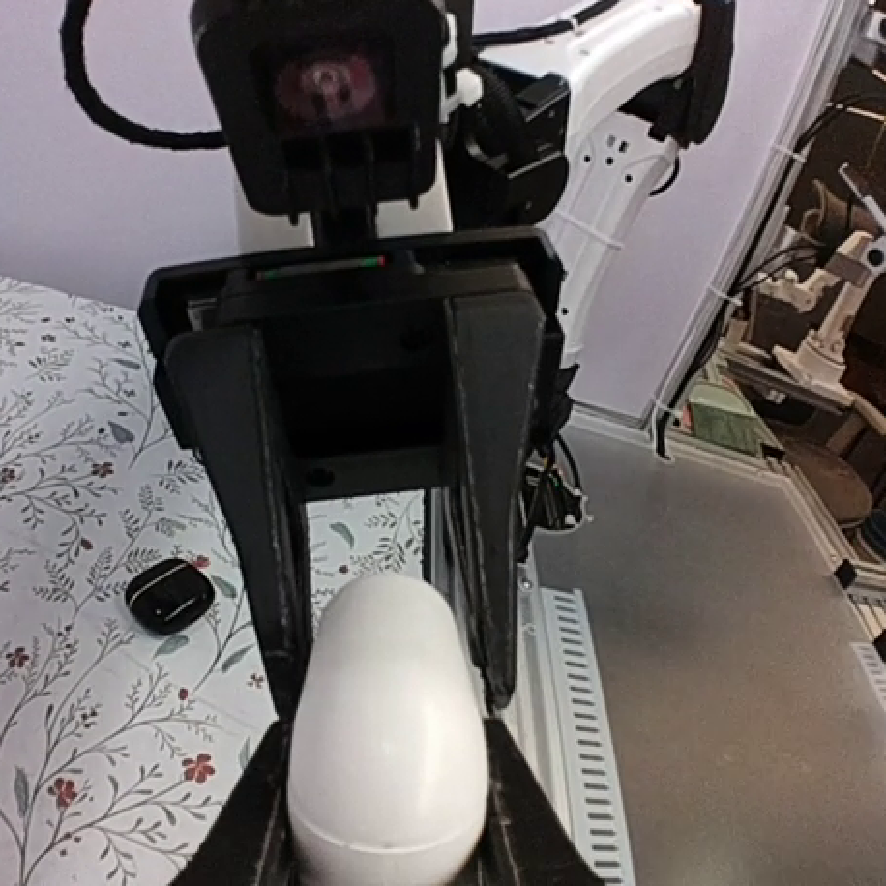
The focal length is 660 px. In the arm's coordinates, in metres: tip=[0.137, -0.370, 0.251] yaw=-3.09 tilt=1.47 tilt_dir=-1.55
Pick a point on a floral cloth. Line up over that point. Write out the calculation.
Floral cloth: at (72, 749)
Going straight down, the gripper lands at: (385, 746)
Gap right in the image ≈ -0.099 m
Gap up in the image ≈ 0.102 m
Image right, in the arm's axes = (cos(yaw), sin(yaw)) = (cos(-3.09), sin(-3.09)) = (-0.999, -0.052)
Image up, in the arm's axes = (-sin(yaw), cos(yaw)) = (0.052, -0.999)
Move = gap right × image right + gap up × image up = -0.099 × (-0.999, -0.052) + 0.102 × (0.052, -0.999) = (0.104, -0.097) m
Goal = tip + move = (0.137, -0.370) + (0.104, -0.097) = (0.241, -0.467) m
Length of the move = √(0.104² + (-0.097)²) = 0.142 m
Lined up to begin with (within 0.02 m)? 0.142 ≥ 0.02, so no
